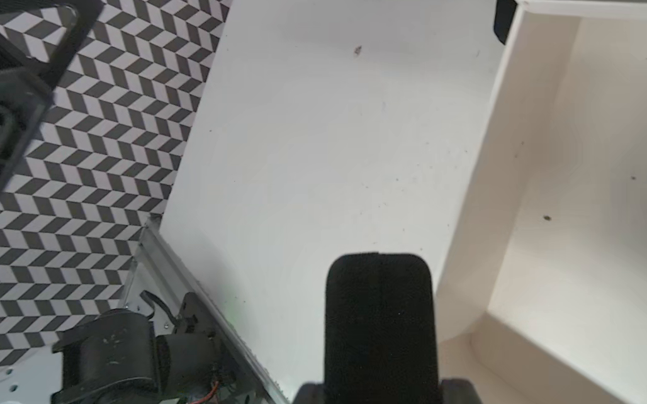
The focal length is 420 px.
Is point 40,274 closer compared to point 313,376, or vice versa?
point 313,376

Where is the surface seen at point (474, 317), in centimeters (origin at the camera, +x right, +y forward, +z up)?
(7.7, 21.2, -5.3)

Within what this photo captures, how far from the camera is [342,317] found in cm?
9.1

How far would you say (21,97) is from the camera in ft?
0.566

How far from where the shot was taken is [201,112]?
2.081 feet

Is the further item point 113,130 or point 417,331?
point 113,130

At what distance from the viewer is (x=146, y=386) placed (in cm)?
41.8

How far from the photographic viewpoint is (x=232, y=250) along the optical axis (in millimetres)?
523

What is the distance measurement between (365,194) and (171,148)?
1.393ft

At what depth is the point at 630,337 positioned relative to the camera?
0.560 feet

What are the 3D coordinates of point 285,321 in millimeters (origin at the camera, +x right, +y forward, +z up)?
(-35, 438, -108)

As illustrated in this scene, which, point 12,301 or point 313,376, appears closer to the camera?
point 313,376

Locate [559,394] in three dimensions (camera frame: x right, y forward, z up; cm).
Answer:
(10.6, 18.9, -7.9)

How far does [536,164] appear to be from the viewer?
0.199 metres

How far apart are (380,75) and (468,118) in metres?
0.106

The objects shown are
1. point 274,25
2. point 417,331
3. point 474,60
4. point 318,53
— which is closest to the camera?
point 417,331

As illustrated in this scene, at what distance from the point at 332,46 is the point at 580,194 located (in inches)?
12.50

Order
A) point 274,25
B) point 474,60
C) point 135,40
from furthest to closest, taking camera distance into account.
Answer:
point 135,40 > point 274,25 > point 474,60

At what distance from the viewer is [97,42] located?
1.906ft

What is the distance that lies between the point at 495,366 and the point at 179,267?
474mm

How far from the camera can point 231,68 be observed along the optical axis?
1.947 feet

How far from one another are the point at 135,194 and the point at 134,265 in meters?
0.108

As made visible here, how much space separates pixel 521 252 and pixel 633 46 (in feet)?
0.333
